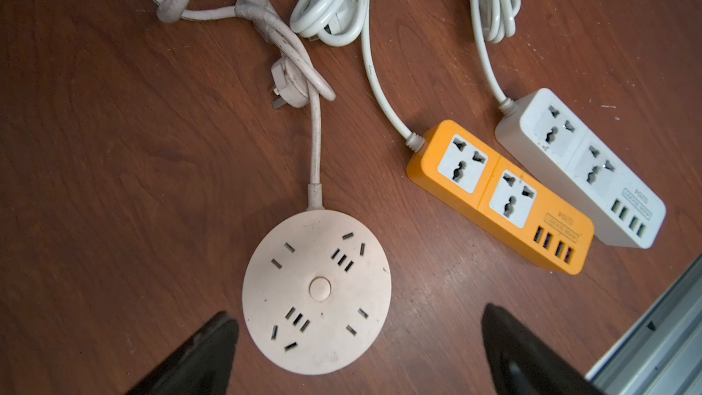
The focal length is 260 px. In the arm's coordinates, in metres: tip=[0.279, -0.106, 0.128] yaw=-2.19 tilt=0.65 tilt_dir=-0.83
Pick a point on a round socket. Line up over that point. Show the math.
Round socket: at (316, 292)
Going straight down, the gripper lands at: (343, 266)
Gap right in the image ≈ -0.018 m
Gap up in the image ≈ -0.014 m
Image right, in the arm's axes = (cos(yaw), sin(yaw)) = (cos(-2.19), sin(-2.19)) = (-0.580, -0.814)
Image up, in the arm's axes = (-sin(yaw), cos(yaw)) = (0.814, -0.580)
Move = gap right × image right + gap up × image up = -0.018 × (-0.580, -0.814) + (-0.014) × (0.814, -0.580) = (-0.001, 0.023) m
New position = tip + move = (0.279, -0.106) + (-0.001, 0.023) = (0.278, -0.083) m
Length of the move = √((-0.001)² + 0.023²) = 0.023 m
Lined up before the move (within 0.02 m)? 0.023 ≥ 0.02, so no
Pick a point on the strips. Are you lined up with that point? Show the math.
Strips: at (499, 195)
Going straight down, the gripper lands at: (343, 266)
Gap right in the image ≈ 0.123 m
Gap up in the image ≈ 0.046 m
Image right, in the arm's axes = (cos(yaw), sin(yaw)) = (cos(-2.19), sin(-2.19)) = (-0.580, -0.814)
Image up, in the arm's axes = (-sin(yaw), cos(yaw)) = (0.814, -0.580)
Move = gap right × image right + gap up × image up = 0.123 × (-0.580, -0.814) + 0.046 × (0.814, -0.580) = (-0.034, -0.127) m
New position = tip + move = (0.279, -0.106) + (-0.034, -0.127) = (0.245, -0.233) m
Length of the move = √((-0.034)² + (-0.127)²) = 0.131 m
Lined up (within 0.02 m)? 0.131 ≥ 0.02, so no
